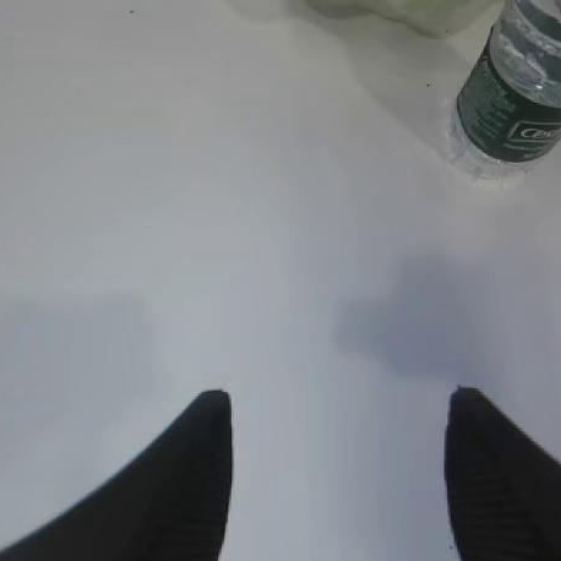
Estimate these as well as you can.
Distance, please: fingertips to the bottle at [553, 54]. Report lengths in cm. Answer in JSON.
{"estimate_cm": 20.6}
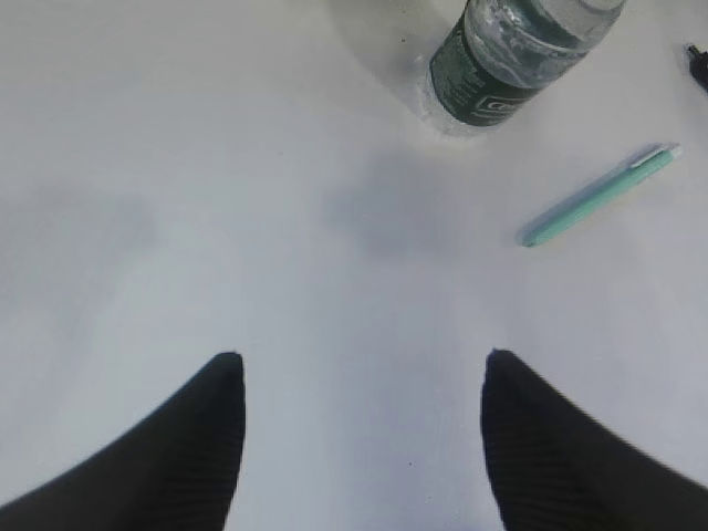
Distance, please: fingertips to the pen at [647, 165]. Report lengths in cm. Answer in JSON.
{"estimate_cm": 31.7}
